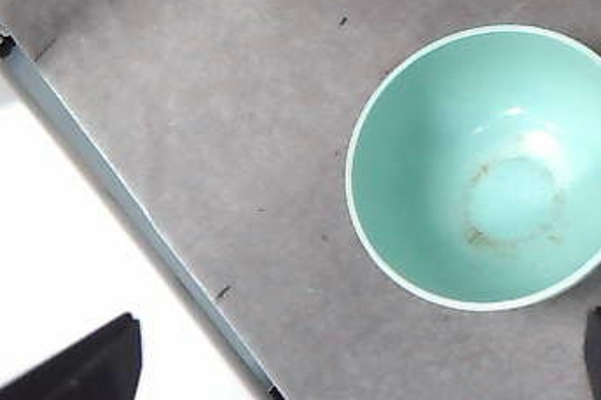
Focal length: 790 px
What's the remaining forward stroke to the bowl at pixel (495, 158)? 23.9 centimetres
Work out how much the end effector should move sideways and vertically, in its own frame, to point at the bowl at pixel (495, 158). 6.2 centimetres right, 6.7 centimetres down
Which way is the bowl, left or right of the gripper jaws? Right
